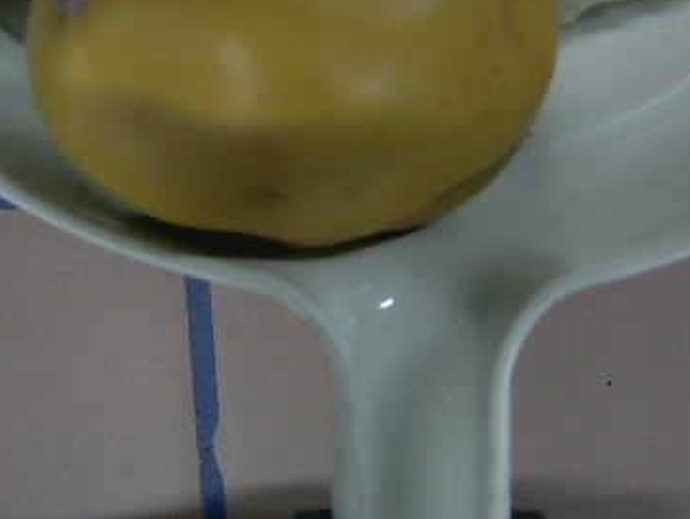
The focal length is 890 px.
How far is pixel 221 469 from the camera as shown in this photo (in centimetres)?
38.6

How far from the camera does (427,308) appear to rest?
0.146m

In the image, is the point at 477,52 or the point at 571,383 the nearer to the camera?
the point at 477,52

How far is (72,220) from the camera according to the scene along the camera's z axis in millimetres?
136

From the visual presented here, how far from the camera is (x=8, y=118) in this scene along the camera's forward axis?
0.515ft

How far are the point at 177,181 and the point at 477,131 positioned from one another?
0.047 metres

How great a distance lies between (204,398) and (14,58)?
0.753 ft

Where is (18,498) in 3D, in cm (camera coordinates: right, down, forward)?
(-13.9, 10.2, 38.3)

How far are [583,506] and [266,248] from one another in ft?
0.961

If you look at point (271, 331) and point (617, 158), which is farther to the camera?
point (271, 331)

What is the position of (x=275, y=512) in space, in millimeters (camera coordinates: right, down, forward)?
(-30, 110, 389)

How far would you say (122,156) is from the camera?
0.135 meters

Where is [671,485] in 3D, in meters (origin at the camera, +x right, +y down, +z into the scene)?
(0.145, 0.100, 0.396)

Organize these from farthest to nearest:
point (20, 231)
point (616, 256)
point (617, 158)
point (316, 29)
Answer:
point (20, 231)
point (617, 158)
point (616, 256)
point (316, 29)

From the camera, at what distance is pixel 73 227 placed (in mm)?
135

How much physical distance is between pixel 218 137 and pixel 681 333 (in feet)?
1.022

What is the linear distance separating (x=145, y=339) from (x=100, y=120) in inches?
10.07

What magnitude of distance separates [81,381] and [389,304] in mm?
264

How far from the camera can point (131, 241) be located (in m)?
0.139

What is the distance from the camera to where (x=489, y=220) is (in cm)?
16.6

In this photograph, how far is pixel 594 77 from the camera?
0.619 feet

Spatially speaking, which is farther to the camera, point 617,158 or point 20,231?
point 20,231

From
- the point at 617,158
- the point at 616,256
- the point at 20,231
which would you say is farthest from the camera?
the point at 20,231
